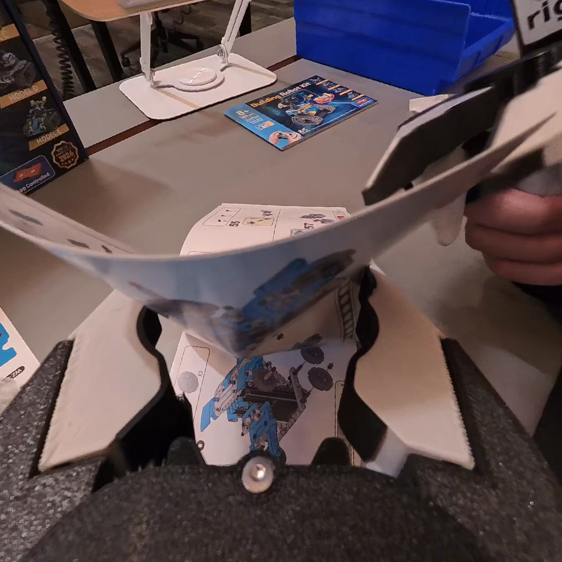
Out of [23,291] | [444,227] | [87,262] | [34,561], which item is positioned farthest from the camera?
[23,291]

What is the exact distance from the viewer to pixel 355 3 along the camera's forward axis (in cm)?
42.5

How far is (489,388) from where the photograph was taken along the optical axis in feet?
0.246

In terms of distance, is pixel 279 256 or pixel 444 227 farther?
pixel 444 227

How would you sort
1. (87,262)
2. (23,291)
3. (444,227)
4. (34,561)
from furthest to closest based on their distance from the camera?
(23,291) > (444,227) > (87,262) > (34,561)

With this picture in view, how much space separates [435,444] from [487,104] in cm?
13.9

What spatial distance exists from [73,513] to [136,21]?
4181 mm

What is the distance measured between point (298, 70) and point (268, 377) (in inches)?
20.80

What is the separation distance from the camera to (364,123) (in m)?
0.403

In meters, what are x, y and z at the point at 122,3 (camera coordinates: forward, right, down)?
(0.295, -0.166, -0.285)

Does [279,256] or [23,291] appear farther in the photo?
[23,291]

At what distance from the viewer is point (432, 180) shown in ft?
0.192

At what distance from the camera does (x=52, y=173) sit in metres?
0.319

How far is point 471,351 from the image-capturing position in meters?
0.215

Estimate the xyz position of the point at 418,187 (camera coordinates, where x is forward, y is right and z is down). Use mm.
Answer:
(56, 25, -17)

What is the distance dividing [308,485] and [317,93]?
51.2 cm

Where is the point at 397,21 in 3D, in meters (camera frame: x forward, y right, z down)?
(0.408, 0.152, -0.345)

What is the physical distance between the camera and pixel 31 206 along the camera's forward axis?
83 millimetres

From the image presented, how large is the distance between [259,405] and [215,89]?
1.561ft

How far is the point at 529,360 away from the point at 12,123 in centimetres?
48.3

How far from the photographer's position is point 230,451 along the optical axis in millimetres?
171

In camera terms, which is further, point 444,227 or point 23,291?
point 23,291

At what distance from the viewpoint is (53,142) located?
0.306 metres
